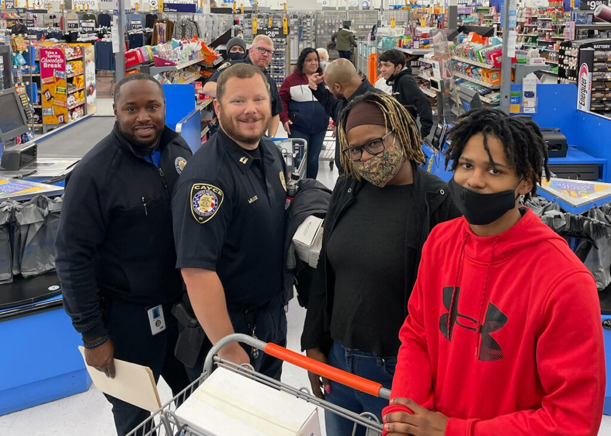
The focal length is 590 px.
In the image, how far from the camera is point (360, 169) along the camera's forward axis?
156cm

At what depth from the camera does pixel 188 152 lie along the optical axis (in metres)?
2.24

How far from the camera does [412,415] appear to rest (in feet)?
4.00

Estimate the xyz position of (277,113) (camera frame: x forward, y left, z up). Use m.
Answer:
(5.61, 0.26, 1.00)

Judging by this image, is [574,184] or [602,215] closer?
[602,215]

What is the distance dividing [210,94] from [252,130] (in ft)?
12.4

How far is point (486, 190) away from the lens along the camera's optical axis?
3.76ft

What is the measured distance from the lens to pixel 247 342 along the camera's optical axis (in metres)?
1.59

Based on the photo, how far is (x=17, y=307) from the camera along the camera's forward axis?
2865 mm

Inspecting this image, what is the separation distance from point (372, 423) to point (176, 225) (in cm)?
84

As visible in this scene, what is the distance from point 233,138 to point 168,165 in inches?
13.0

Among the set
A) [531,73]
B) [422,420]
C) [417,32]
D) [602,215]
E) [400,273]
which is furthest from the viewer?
[417,32]

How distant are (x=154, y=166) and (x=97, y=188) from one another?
22cm

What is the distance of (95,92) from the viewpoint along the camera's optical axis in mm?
12484

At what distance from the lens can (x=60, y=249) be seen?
1949 mm

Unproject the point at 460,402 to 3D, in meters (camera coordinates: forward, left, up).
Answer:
(1.23, -0.33, -0.39)

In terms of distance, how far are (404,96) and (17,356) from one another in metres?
4.33

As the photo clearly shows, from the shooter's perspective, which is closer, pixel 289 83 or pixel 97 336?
pixel 97 336

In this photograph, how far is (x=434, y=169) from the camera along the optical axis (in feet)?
20.3

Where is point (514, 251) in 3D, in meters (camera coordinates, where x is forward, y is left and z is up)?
(1.14, -0.40, -0.07)

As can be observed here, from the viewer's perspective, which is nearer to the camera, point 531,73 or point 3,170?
point 3,170

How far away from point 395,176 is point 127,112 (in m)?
0.99

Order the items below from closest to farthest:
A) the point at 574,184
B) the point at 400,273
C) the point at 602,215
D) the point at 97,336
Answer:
the point at 400,273 < the point at 97,336 < the point at 602,215 < the point at 574,184
